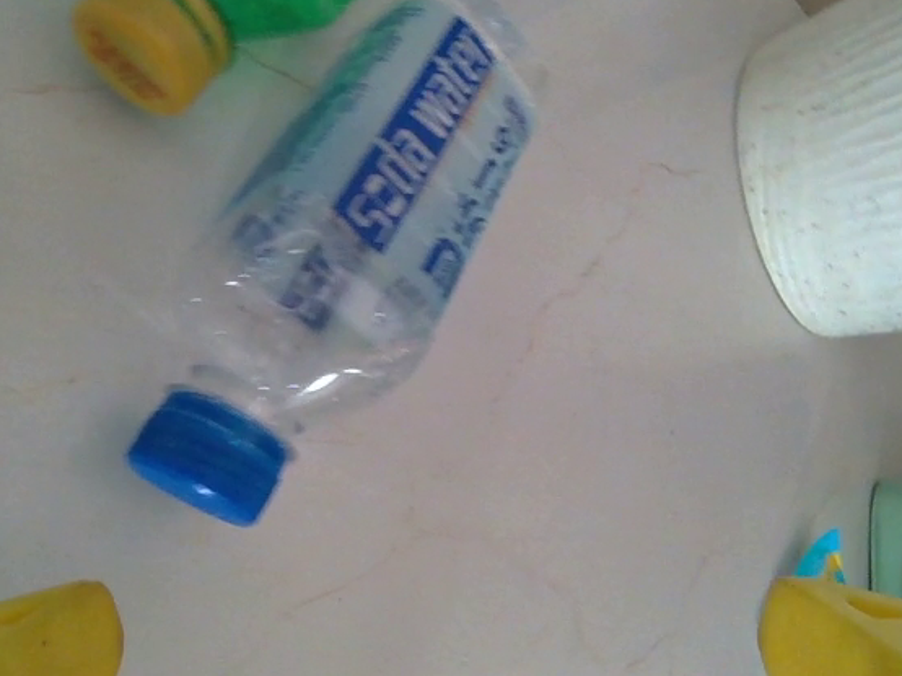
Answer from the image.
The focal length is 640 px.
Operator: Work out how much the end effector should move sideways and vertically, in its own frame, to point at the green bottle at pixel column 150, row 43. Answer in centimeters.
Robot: left 6.2 centimeters; up 7.7 centimeters
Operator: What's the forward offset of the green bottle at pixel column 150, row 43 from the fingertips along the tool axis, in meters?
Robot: 0.085 meters
